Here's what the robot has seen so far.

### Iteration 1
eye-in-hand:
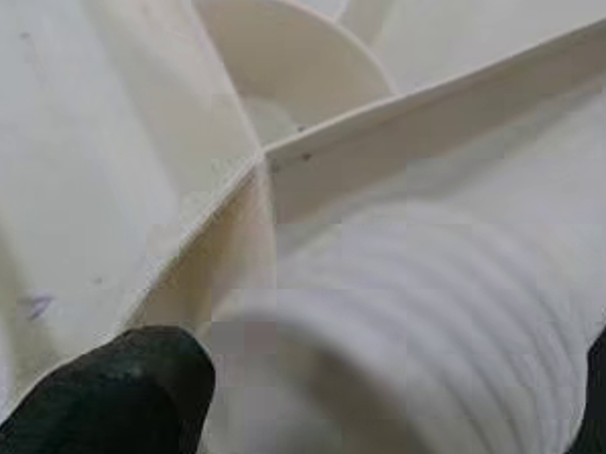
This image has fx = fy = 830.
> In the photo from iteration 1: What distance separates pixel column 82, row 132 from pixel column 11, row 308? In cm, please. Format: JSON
{"value_cm": 2.7}

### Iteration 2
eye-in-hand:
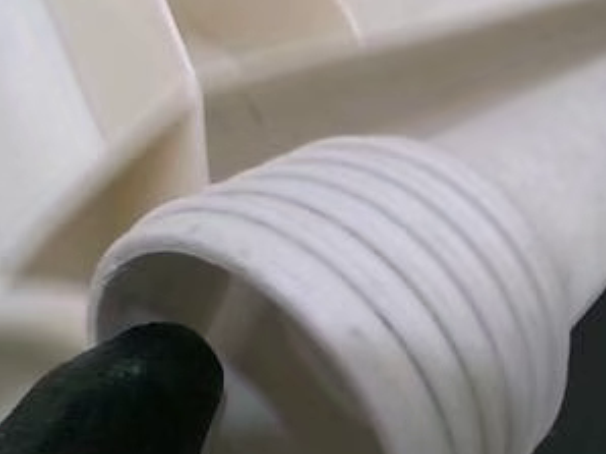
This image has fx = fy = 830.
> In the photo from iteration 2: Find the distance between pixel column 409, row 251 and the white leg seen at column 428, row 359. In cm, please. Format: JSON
{"value_cm": 1.2}
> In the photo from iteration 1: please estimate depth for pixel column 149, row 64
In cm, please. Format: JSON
{"value_cm": 12.9}
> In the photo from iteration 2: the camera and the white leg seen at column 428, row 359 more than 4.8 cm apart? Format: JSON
{"value": true}
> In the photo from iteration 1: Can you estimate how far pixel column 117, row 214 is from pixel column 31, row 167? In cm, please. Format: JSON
{"value_cm": 1.2}
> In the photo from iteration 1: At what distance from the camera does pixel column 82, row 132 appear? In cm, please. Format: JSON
{"value_cm": 12.2}
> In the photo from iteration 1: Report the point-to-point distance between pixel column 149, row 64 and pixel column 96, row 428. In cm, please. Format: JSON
{"value_cm": 6.7}
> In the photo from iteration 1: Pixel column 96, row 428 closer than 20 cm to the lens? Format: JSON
{"value": true}
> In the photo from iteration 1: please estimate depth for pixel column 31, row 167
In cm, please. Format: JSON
{"value_cm": 11.7}
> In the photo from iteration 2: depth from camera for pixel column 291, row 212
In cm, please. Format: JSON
{"value_cm": 9.0}
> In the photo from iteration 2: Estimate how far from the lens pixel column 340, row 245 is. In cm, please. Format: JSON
{"value_cm": 8.6}
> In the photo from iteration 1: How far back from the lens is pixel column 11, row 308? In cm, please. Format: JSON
{"value_cm": 11.0}
